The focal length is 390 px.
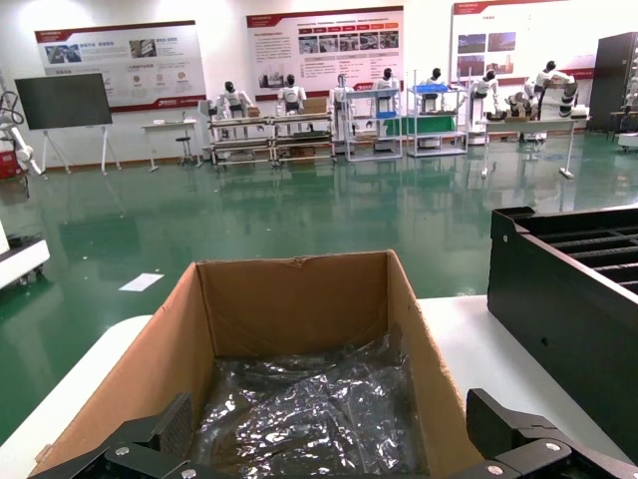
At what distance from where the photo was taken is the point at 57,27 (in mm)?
5692

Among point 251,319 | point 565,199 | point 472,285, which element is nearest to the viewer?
point 251,319

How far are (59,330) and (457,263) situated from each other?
8.011 feet

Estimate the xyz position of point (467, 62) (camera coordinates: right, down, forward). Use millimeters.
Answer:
(2383, -2773, 6138)

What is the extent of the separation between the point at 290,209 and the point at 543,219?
341.9 centimetres

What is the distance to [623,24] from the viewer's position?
19.462ft

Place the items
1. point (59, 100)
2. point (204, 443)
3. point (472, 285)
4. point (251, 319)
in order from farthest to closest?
point (59, 100) > point (472, 285) > point (251, 319) > point (204, 443)

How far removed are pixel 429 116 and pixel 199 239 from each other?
156.24 inches

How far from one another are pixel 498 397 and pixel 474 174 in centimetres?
473.2

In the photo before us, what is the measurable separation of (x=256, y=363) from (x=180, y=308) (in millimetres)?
125

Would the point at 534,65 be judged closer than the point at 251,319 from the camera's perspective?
No

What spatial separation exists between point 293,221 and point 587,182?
3069mm

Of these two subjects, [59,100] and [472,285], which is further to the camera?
[59,100]

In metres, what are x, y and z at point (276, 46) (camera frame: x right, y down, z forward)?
(-0.623, -3.002, 6.107)

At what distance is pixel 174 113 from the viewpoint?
20.294 feet

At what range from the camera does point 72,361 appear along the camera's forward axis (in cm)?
187.2

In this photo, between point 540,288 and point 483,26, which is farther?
point 483,26

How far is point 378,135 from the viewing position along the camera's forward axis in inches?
234.01

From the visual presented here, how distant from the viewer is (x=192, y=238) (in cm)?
332.5

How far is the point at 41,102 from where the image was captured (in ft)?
17.854

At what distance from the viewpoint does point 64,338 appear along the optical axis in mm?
2063

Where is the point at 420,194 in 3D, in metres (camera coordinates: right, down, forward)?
(1.103, -0.465, 4.158)

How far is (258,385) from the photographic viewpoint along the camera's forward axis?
43.9 cm
